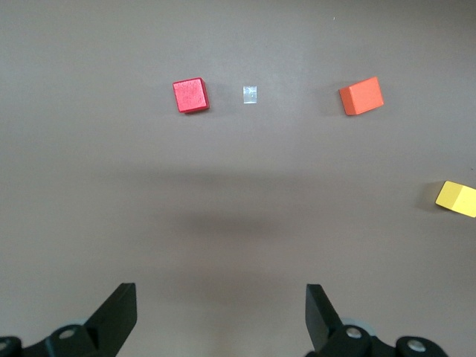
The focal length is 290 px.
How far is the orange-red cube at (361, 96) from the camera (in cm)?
51.0
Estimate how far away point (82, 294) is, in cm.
60.1
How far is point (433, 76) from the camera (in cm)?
52.6
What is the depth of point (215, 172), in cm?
55.4
